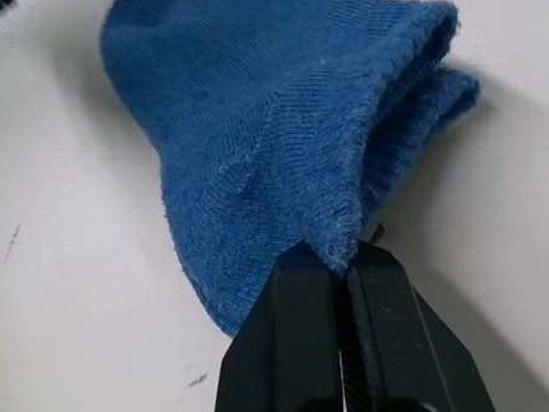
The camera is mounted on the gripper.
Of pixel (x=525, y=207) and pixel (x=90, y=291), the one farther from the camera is pixel (x=90, y=291).
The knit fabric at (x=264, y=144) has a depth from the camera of 12.0 cm.
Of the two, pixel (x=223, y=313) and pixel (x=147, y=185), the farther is pixel (x=147, y=185).
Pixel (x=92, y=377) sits 14.4 cm from the camera.
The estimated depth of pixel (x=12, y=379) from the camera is 16.0 cm.
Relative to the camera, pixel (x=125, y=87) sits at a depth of 18.5 cm.
